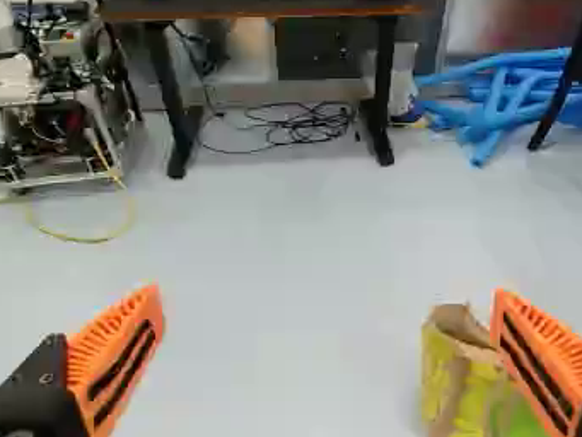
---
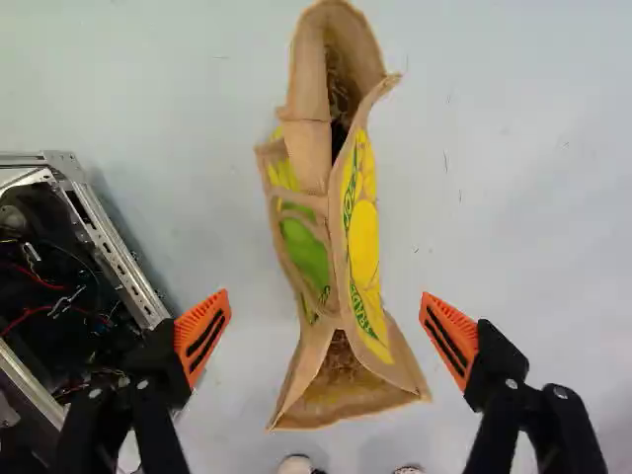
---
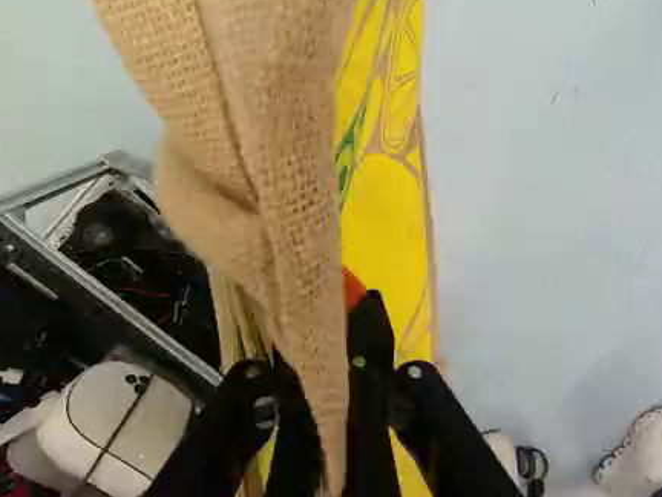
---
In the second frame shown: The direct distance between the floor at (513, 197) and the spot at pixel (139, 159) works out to 0.82 m.
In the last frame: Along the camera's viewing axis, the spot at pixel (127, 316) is 0.41 m out.
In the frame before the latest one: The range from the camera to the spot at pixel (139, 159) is 0.48 m.
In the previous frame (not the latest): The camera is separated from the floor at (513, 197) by 0.54 m.
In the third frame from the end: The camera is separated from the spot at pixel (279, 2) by 1.35 m.
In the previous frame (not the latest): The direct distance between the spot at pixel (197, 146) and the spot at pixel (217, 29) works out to 0.21 m.
